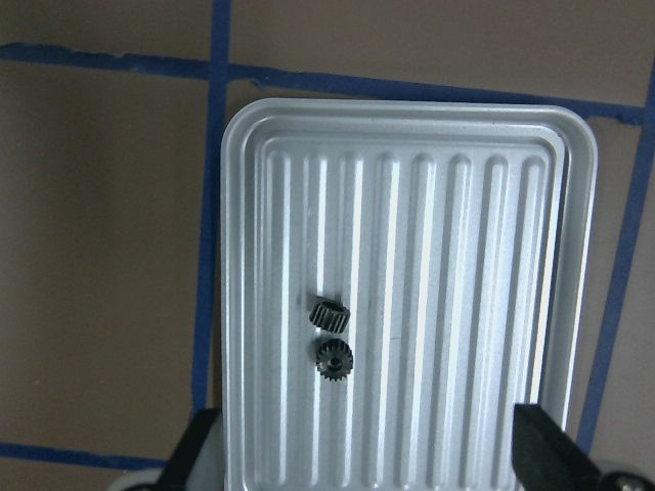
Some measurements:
the spot at pixel (422,47) z distance from camera = 253 mm.
the spot at pixel (435,283) ↔ the spot at pixel (227,446) distance = 160 mm.
3D dist the spot at pixel (57,274) to the spot at pixel (183,475) = 213 mm.
deeper object, the spot at pixel (183,475) vs the spot at pixel (597,288) = The spot at pixel (597,288).
distance camera to the spot at pixel (227,446) = 291 mm.
range the spot at pixel (422,47) to the spot at pixel (597,288) = 169 mm.
